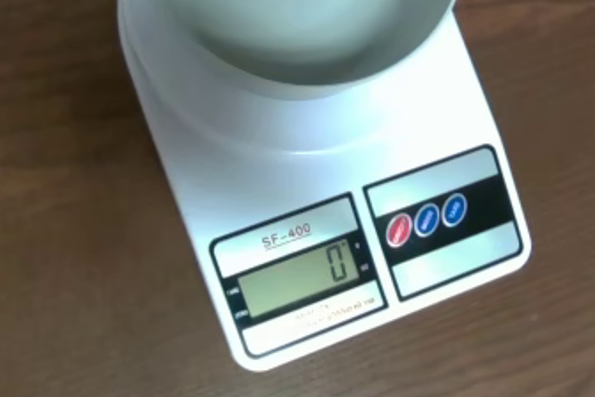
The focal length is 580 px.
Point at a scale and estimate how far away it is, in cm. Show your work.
Pixel: (314, 162)
Edge pixels: (166, 172), (469, 63)
Size in the image = √((469 - 166)² + (172 - 63)²) = 322 px
Real size ≈ 15.0 cm
Distance from the camera = focal length × real size / size in the image = 580 × 15.0 / 322 = 27.0 cm
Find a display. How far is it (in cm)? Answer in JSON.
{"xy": [300, 272], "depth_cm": 25.5}
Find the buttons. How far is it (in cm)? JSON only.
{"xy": [425, 220], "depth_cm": 26.6}
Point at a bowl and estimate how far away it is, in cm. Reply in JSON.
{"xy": [294, 2], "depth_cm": 24.4}
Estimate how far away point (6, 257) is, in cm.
25.4
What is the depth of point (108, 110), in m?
0.266
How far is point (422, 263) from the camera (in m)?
0.266
